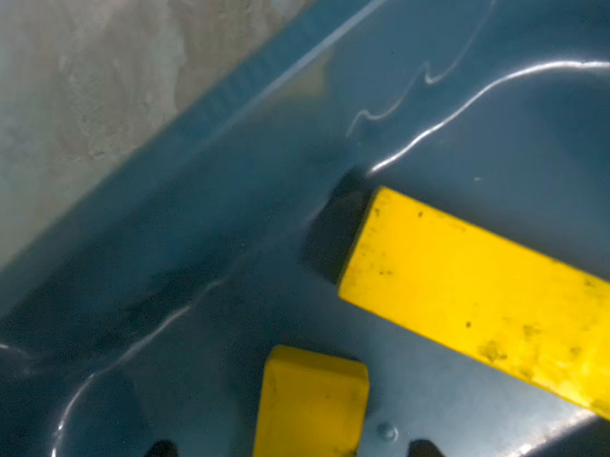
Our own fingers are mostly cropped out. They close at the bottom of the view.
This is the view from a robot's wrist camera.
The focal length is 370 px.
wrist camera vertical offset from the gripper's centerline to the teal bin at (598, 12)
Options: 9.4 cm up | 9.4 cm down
9.4 cm up
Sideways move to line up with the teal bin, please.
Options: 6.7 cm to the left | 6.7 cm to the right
6.7 cm to the right
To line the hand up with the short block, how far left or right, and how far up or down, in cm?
0.3 cm to the right, 0.7 cm down
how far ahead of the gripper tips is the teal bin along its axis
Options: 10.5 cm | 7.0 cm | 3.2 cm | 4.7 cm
3.2 cm
